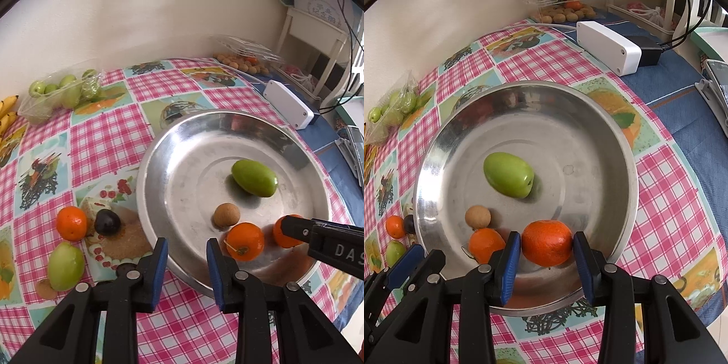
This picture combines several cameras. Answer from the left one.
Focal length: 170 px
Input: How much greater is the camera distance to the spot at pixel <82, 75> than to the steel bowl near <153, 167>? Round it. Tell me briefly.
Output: 5 inches more distance.
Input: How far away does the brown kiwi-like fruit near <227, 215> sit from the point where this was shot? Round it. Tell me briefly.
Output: 6 inches or so.
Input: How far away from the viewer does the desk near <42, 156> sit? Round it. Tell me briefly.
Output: About 8 inches.
